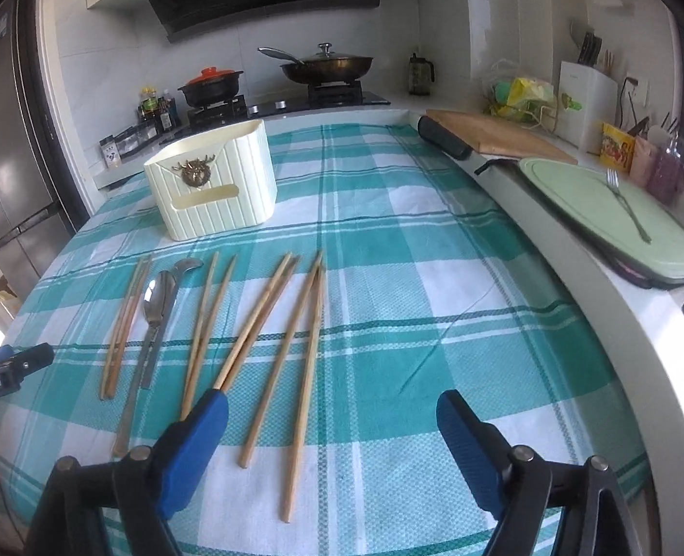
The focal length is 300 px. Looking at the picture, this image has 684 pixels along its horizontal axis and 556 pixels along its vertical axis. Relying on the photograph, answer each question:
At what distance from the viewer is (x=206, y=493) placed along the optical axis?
0.139 meters

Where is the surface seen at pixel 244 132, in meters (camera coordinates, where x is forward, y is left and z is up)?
(0.400, 0.146, 0.225)

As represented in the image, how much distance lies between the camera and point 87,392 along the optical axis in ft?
0.641

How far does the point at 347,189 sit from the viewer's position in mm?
438

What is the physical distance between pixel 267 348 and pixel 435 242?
8.45 inches

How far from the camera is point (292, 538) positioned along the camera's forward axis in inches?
4.73

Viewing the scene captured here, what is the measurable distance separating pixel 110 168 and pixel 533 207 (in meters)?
1.139

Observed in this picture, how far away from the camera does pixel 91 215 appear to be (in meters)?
0.726

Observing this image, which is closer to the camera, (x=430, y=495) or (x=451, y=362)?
(x=430, y=495)

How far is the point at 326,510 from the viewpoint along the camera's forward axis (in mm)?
135

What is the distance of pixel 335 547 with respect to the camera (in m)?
0.116

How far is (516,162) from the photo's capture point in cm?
33.4

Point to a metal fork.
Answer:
(627, 205)

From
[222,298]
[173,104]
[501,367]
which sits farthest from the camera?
[173,104]

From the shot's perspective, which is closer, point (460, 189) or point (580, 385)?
point (580, 385)

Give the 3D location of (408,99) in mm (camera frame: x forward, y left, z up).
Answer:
(925, -244, 654)

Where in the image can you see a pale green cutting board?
(588, 215)

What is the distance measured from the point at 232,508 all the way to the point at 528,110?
0.954m

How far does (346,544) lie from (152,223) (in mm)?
528
